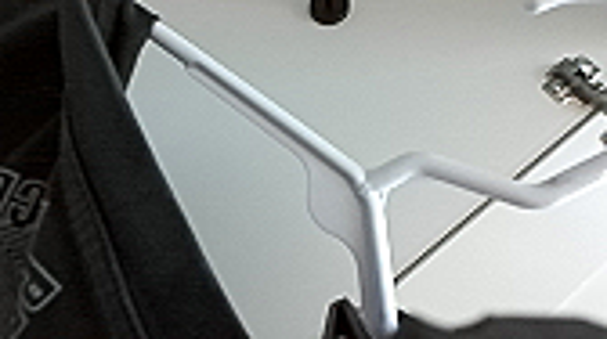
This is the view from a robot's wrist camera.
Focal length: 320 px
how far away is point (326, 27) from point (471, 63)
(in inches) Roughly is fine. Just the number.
6
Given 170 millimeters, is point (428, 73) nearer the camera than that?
Nope.
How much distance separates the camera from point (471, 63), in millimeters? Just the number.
331
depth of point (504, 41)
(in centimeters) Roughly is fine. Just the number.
34
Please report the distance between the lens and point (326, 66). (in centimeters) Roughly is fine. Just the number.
33
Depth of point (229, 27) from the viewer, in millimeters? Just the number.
331
